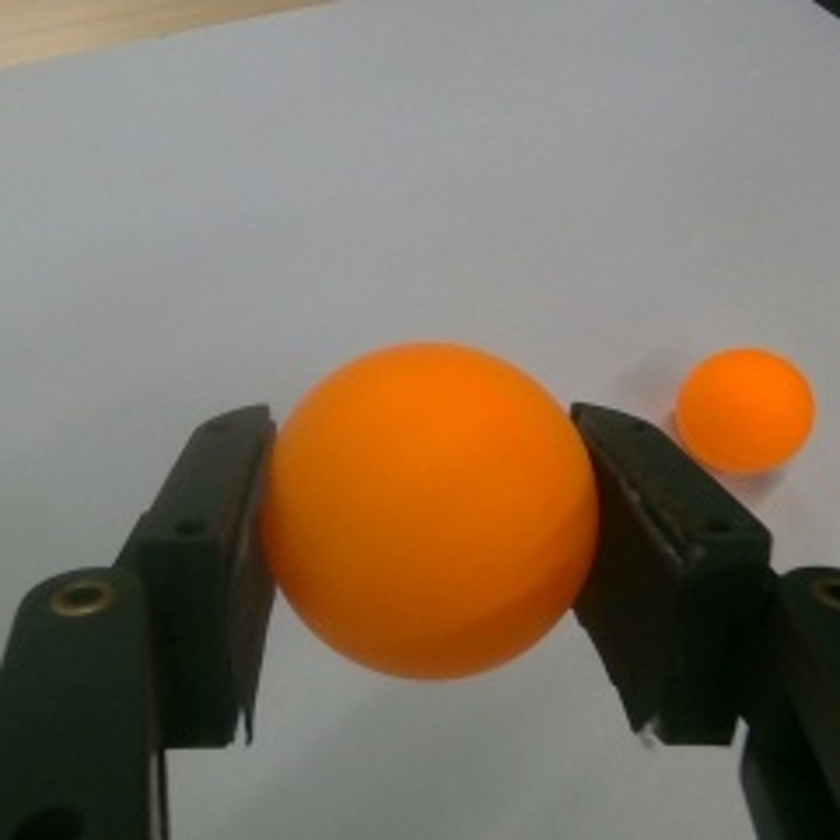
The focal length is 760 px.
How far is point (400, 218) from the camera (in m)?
0.295
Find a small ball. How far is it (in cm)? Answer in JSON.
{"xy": [747, 411], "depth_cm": 22.8}
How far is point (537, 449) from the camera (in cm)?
7.2
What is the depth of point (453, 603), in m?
0.073
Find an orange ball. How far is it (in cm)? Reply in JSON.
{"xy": [428, 512], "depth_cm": 6.9}
